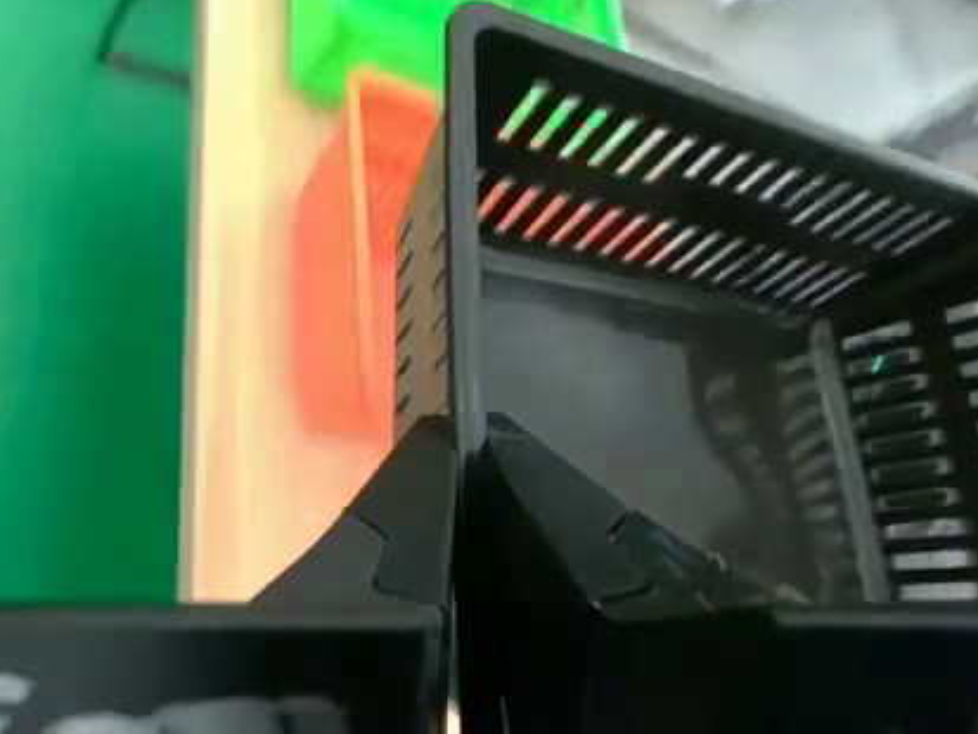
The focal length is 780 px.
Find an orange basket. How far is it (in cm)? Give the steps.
Pixel: (349, 209)
Endpoints: (327, 430), (380, 74)
Apparent size = sqrt((380 - 327)**2 + (430 - 74)**2) = 360 px
Physical size ~ 11.0 cm
Depth = focal length * physical size / apparent size = 780 * 11.0 / 360 = 23.8 cm
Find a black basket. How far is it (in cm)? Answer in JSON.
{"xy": [754, 308], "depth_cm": 21.0}
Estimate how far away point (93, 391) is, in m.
0.352
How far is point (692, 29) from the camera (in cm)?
268.1
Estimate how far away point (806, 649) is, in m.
0.036
